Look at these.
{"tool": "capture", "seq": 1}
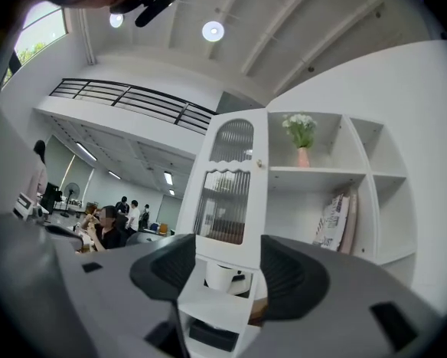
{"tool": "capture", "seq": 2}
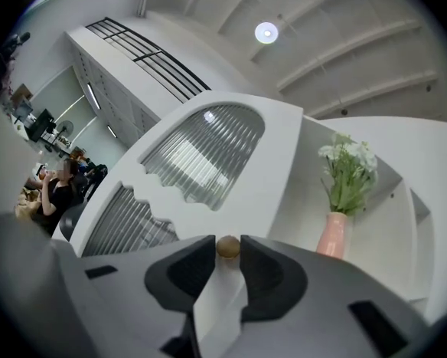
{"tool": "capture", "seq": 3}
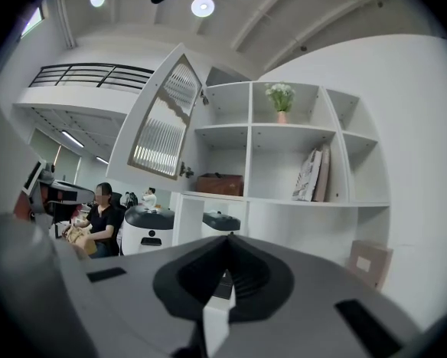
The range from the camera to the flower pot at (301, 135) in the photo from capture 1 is 43 cm.
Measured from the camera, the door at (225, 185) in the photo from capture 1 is 41 cm away.
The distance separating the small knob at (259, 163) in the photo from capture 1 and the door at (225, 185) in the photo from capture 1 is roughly 14 cm.
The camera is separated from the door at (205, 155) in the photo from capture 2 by 18 cm.
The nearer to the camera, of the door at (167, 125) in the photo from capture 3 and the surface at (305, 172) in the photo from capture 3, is the door at (167, 125) in the photo from capture 3.
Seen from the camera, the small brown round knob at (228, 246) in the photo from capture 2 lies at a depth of 10 cm.
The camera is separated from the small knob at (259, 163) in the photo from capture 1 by 38 cm.
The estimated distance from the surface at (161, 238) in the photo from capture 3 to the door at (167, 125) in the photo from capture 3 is 88 cm.
